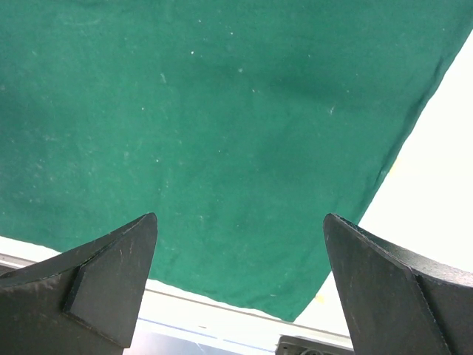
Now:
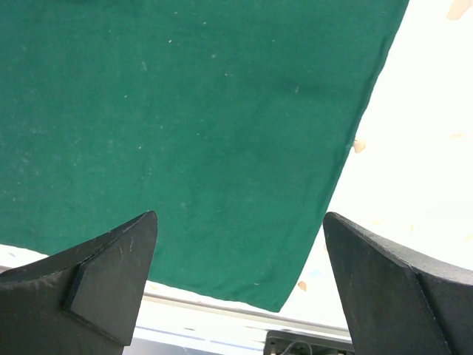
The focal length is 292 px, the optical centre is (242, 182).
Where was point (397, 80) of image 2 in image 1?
[449, 105]
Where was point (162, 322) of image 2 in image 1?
[177, 319]
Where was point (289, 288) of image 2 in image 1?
[306, 301]
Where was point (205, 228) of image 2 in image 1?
[223, 240]
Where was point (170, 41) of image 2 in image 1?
[192, 52]
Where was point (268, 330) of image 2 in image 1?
[281, 335]
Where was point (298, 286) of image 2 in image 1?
[315, 299]
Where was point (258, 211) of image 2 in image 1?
[279, 229]
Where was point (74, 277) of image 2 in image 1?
on the gripper
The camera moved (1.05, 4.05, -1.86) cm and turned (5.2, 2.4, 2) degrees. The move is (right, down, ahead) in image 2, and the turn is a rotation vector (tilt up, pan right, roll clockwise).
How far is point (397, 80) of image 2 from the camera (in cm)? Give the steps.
Match in image 1: (449, 105)
Lens distortion: small
With the camera's turn undone = (449, 105) rotated by (-5.2, -2.4, -2) degrees = (425, 128)
Parallax in y = 128 − 80 = 48 px
Pixels from centre = 128 − 182 = -54 px
Depth = (focal length × move down − pixels from centre × move ahead) ÷ parallax = (292 × 4.05 − (-54) × (-1.86)) ÷ 48 = (1182.6 − 100.44) ÷ 48 = 1082.16 ÷ 48 = 22.5 cm
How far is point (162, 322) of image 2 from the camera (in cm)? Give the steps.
Match in image 1: (177, 319)
Lens distortion: small
With the camera's turn undone = (177, 319) rotated by (-5.2, -2.4, -2) degrees = (166, 357)
Parallax in y = 357 − 322 = 35 px
Pixels from centre = 357 − 182 = 175 px
Depth = (focal length × move down − pixels from centre × move ahead) ÷ parallax = (292 × 4.05 − 175 × (-1.86)) ÷ 35 = (1182.6 − (-325.5)) ÷ 35 = 1508.1 ÷ 35 = 43.1 cm
